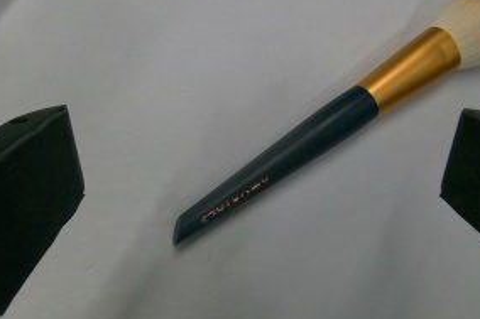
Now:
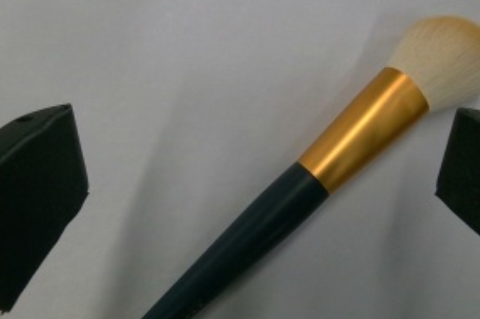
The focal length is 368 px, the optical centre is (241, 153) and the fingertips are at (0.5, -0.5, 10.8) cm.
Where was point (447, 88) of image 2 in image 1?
[476, 45]
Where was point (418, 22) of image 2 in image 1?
out of view
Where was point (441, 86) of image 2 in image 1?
[472, 43]
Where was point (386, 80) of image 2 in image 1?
[428, 35]
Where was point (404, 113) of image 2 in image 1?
[442, 60]
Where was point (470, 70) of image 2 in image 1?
out of view
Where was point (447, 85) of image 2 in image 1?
[476, 42]
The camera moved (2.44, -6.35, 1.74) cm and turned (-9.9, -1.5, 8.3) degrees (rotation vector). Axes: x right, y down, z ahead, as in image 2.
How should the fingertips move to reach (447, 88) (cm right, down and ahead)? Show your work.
Match in image 1: (476, 45)
Lens distortion: small
Corrected for the turn = (476, 45) rotated by (9.9, 1.5, -8.3) degrees = (484, -69)
Shift in y = -69 − 88 = -157 px
Pixels from centre = -69 − 153 = -222 px
Depth = (focal length × move down − pixels from centre × move ahead) ÷ shift = (368 × (-6.35) − (-222) × 1.74) ÷ (-157) = (-2336.8 − (-386.28)) ÷ (-157) = -1950.52 ÷ (-157) = 12.4 cm
Right of the camera = (x − centre x) × depth ÷ focal length = (447 − 241) × 12.4 ÷ 368 = 6.9 cm
Down from the camera = (y − centre y) × depth ÷ focal length = (88 − 153) × 12.4 ÷ 368 = -2.2 cm
From the fingertips = (right, down, depth) − fingertips = (6.9, -2.2, 12.4) − (0.5, -0.5, 10.8) = (6.4, -1.7, 1.6) cm
Between the fingers? no
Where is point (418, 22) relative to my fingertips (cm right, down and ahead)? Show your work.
Match in image 1: out of view, so can't triangulate
Depth by eye ≈ 13.5 cm
Right of the camera = (x − centre x) × depth ÷ focal length = (418 − 241) × 13.5 ÷ 368 = 6.5 cm
Down from the camera = (y − centre y) × depth ÷ focal length = (22 − 153) × 13.5 ÷ 368 = -4.8 cm
From the fingertips = (right, down, depth) − fingertips = (6.5, -4.8, 13.5) − (0.5, -0.5, 10.8) = (6.0, -4.3, 2.7) cm
Between the fingers? no
